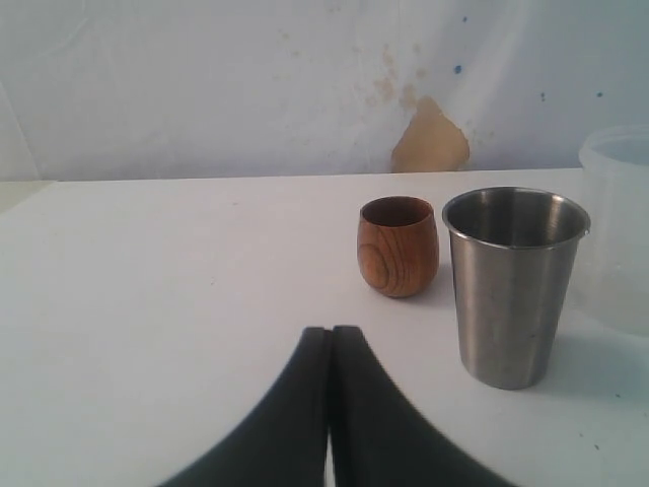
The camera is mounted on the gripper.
Tell me which of the point at (227, 259) and the point at (52, 121) sits nearer to the lens. Format: JSON
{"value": "point at (227, 259)"}
What's the distance from my viewpoint to the point at (65, 215)? Give it in cm. Format: JSON
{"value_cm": 68.5}
whether the point at (469, 342) is farther from the viewer than the point at (152, 225)
Format: JSON
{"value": false}
The point at (495, 194) is further than the point at (551, 262) by how much? Give it in cm. Format: JSON
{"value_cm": 6.0}
Find the distance between the point at (227, 259) and the point at (52, 121). Give it in cm. Format: JSON
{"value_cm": 44.5}
Give an estimate of the distance between the point at (551, 262) and the point at (495, 194). Give it in cm. Format: JSON
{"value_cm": 7.5}
So how far is the point at (469, 342) from the point at (65, 215)? Give it in cm. Format: JSON
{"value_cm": 56.9}
